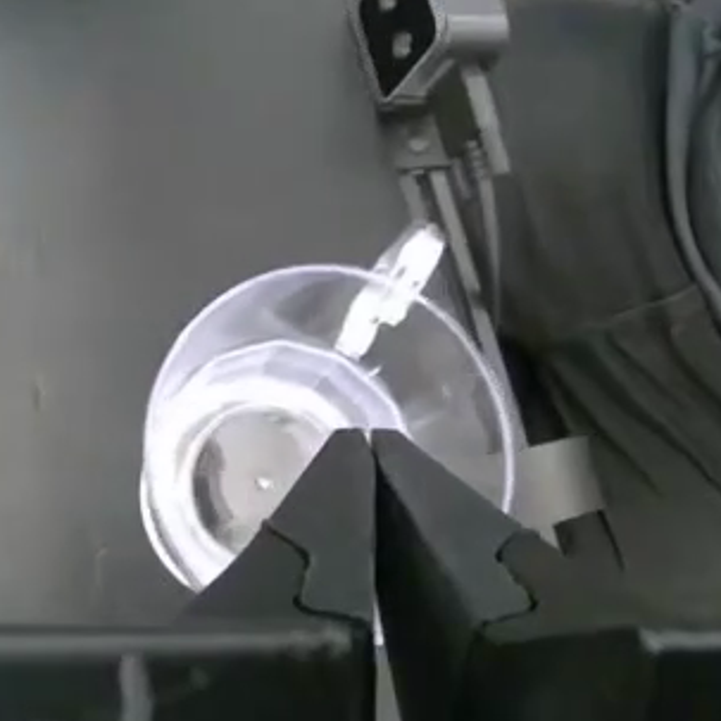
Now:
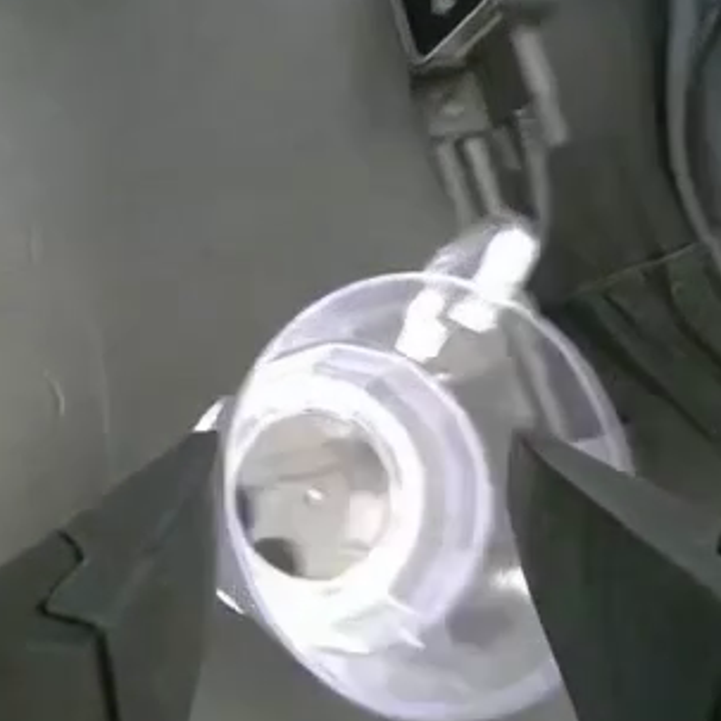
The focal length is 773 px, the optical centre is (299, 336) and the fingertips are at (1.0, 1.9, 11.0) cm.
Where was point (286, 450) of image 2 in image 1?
[241, 441]
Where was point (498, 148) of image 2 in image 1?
[454, 179]
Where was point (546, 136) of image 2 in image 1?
[493, 166]
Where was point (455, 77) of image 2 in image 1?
[419, 115]
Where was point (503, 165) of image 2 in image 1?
[459, 194]
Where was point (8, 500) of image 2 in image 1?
out of view
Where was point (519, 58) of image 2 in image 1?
[470, 96]
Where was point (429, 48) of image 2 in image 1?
[391, 88]
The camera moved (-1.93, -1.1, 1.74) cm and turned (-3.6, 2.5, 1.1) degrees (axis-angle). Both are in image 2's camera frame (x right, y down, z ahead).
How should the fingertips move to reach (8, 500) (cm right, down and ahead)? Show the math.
Same point in image 1: out of view, so can't triangulate
Depth by eye ≈ 17.1 cm
Right of the camera = (x - centre x) · depth / focal length = (8 - 299) · 17.1 / 773 = -6.4 cm
Down from the camera = (y - centre y) · depth / focal length = (500 - 336) · 17.1 / 773 = 3.6 cm
Offset = (right, down, depth) - fingertips = (-6.4, 3.6, 17.1) - (1.0, 1.9, 11.0) = (-7.4, 1.7, 6.1) cm
Is that point where the fingertips would close? no
